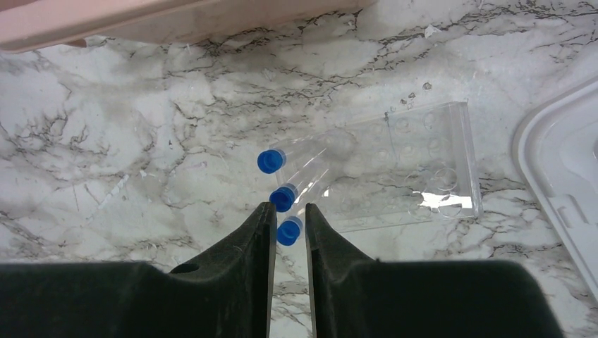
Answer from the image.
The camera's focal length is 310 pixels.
Q: Suppose the white lid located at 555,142 is moved to where the blue cap located at 271,158 now sits. Which way does it go in the image, left or right?
A: Left
Q: Would a coin placed midway between the blue cap located at 271,158 and the white lid be on the right of the white lid in the photo?
A: No
